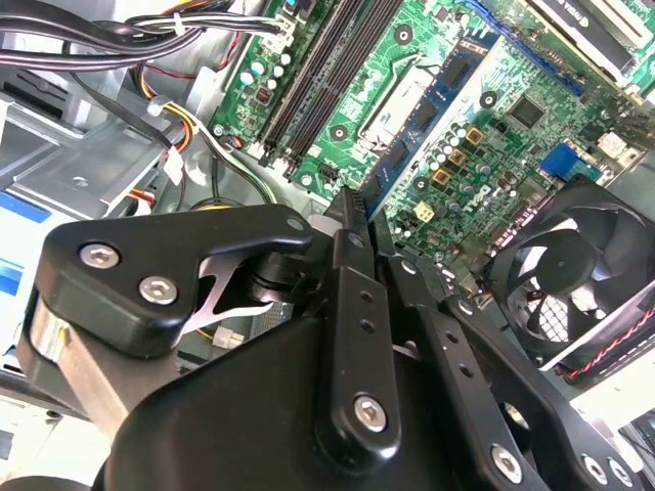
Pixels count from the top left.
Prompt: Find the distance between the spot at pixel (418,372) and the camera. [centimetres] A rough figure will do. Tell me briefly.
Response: Maybe 9 cm.

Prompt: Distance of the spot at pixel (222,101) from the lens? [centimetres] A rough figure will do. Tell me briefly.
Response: 28 cm or so.

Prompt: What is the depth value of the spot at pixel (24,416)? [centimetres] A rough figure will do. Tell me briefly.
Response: Around 43 cm.

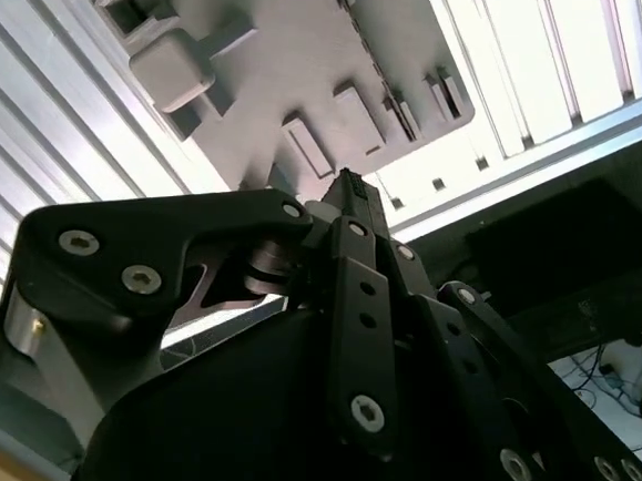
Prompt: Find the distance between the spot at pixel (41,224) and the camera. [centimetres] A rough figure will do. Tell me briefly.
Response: Maybe 8 cm.

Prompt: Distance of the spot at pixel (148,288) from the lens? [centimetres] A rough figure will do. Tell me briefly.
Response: 8 cm or so.

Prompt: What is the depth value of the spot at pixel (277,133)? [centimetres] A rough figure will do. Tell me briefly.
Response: Around 35 cm.

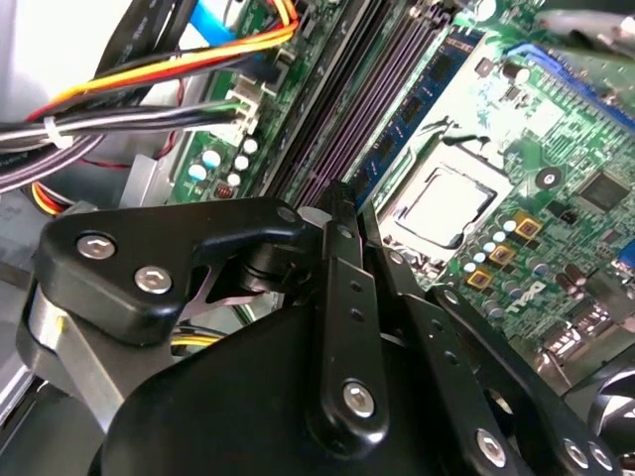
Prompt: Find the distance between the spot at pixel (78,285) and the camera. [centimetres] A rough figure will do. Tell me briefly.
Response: Maybe 7 cm.

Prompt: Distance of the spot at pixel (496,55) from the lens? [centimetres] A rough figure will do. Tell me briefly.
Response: 16 cm or so.

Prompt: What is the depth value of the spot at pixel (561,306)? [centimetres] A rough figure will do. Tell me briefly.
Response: Around 23 cm.

